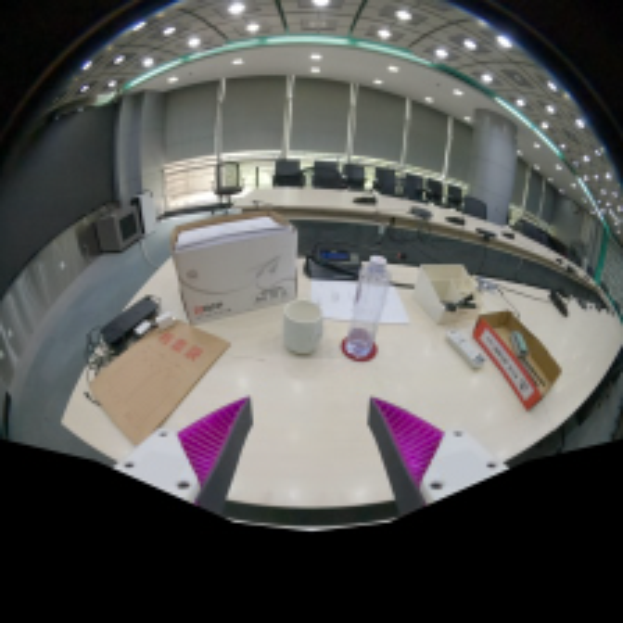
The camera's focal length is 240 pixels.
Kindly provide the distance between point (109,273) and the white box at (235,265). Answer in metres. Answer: About 2.989 metres
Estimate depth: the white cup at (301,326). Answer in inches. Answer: About 19.6 inches
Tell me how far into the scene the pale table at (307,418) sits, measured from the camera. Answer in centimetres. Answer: About 42.4 centimetres
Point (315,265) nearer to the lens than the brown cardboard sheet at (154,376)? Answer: No
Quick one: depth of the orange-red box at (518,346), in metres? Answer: About 0.555 metres
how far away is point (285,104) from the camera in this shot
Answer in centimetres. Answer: About 353.9 centimetres
